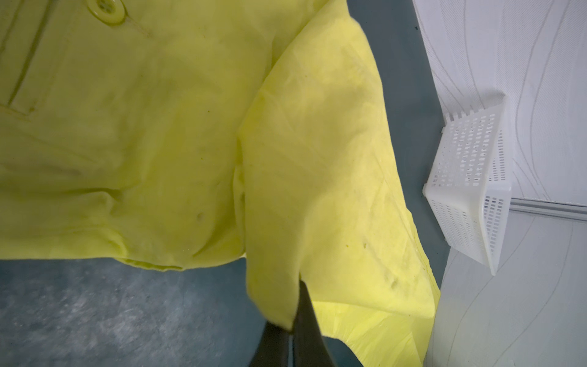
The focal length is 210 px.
Is pixel <64, 125> located more distant from the camera compared to pixel <184, 68>? -> No
From where this photo was taken, how far away is pixel <86, 60>? Roughly is fine. -> 11 centimetres
Check whether pixel <47, 46> lies at a greater depth than pixel <212, 241>. -> No
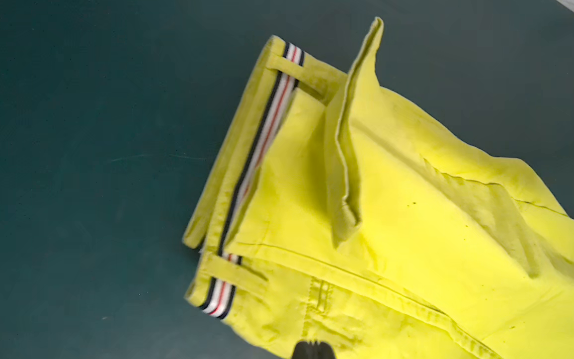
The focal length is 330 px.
Is pixel <528, 148> located more distant from the camera compared to pixel <368, 262>? -> Yes
From where this photo was taken, how far away is pixel <14, 121>? Roughly is fine. -> 26 centimetres
Check whether pixel <146, 233> lies at a greater depth than pixel <437, 20>. -> No
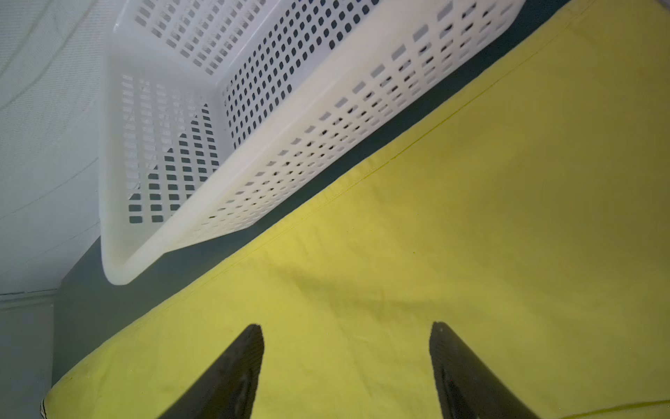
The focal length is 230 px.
Is pixel <605, 334> located more distant from the camera compared to pixel <308, 212>? -> No
From where this photo was taken, how far away is pixel <277, 330>? Roughly is fine. -> 22 centimetres
Check whether pixel <221, 68> lies at a greater depth than pixel <235, 184>. -> Yes
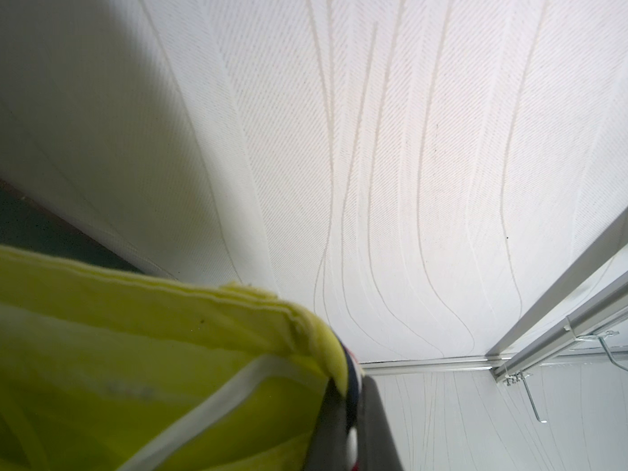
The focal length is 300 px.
Is pixel <382, 330> located more distant from the camera compared to pixel <409, 153>? -> Yes
From where this photo was taken, how far away is pixel <607, 194>? Roughly is fine. -> 25 centimetres
Check whether pixel <110, 217> lies at a greater depth than pixel <316, 64>. -> Yes
